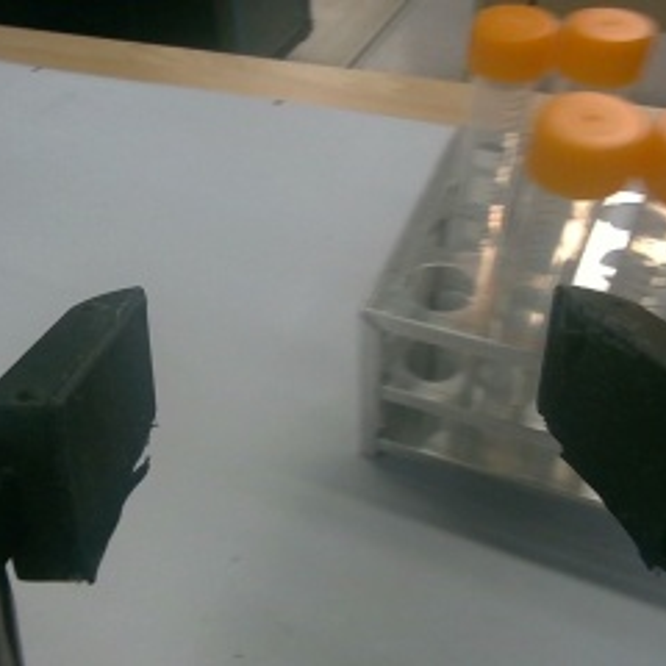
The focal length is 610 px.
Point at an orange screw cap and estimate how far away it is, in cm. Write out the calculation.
Position in the image: (589, 140)
Edge pixels: (534, 135), (642, 157)
Size in pixels = √((642 - 534)² + (157 - 135)²) = 110 px
Real size ≈ 1.9 cm
Depth = focal length · real size / size in pixels = 610 · 1.9 / 110 = 10.5 cm
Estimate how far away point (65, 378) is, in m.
0.072
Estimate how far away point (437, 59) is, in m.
1.969
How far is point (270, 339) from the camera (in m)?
0.253
